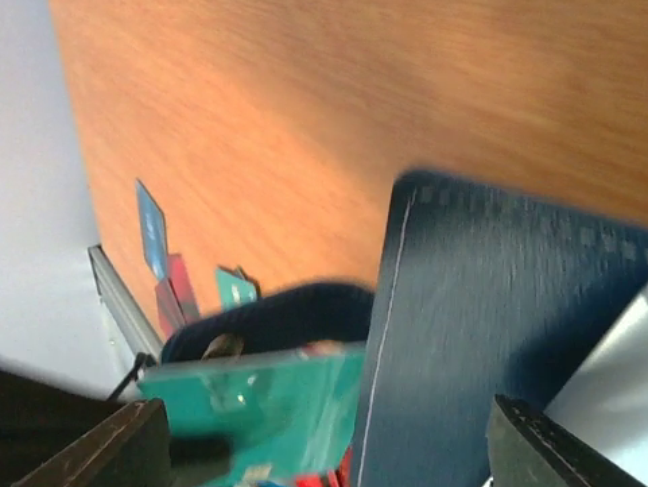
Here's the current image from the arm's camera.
Give me the range from the camera to the spot at pixel x=485, y=134. Roughly is fine.
13 centimetres
Compared to the spot at pixel x=589, y=420, how much farther from the lens is the spot at pixel x=425, y=0? Roughly is fine.
4 centimetres
How far is the spot at pixel x=315, y=203 from where the picture was taken? Roughly is fine.
20 centimetres
Let me know the depth of the spot at pixel x=306, y=439. Roughly is fine.
14 centimetres
I need the actual distance from the spot at pixel x=306, y=439 to the spot at pixel x=485, y=134, not the on-screen one. Roughly is fine.
9 centimetres
